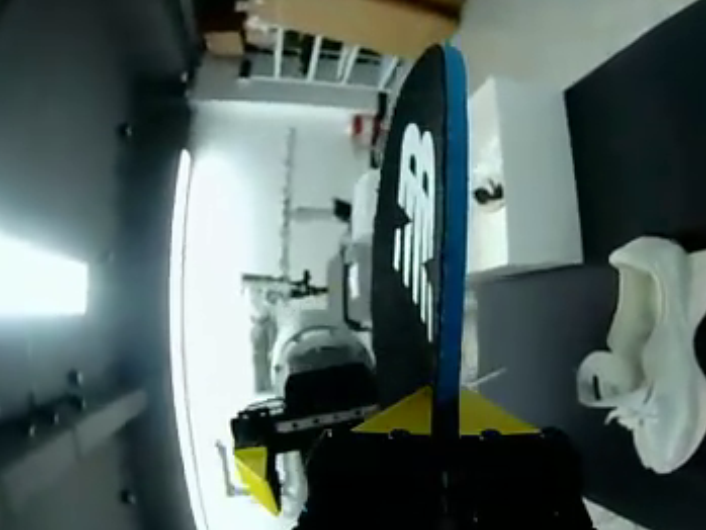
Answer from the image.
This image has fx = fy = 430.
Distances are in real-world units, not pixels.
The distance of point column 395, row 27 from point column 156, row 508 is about 597.7 centimeters.
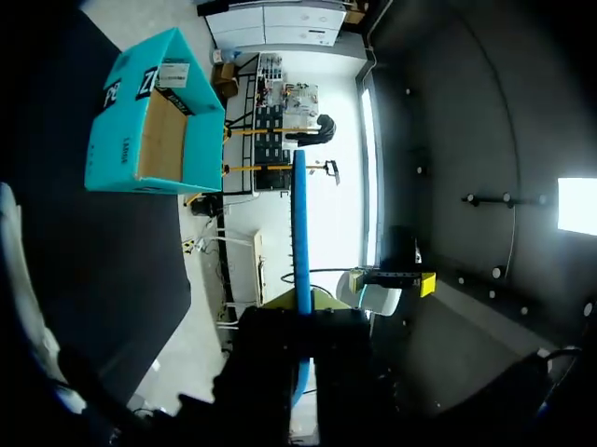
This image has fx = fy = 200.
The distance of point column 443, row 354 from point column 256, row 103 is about 477.1 centimeters.
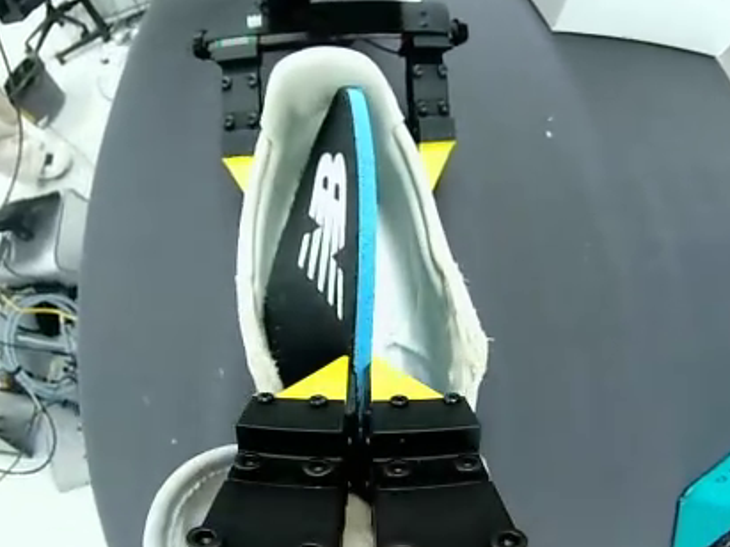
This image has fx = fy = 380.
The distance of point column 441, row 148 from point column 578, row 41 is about 22.5 centimeters.
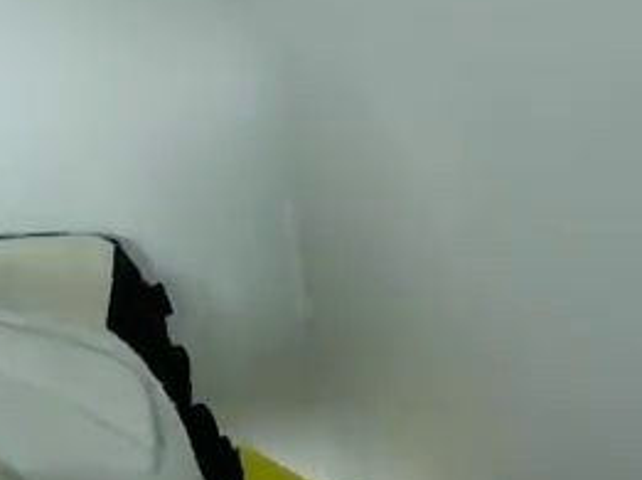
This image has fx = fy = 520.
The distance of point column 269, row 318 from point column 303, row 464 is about 5.3 centimeters.
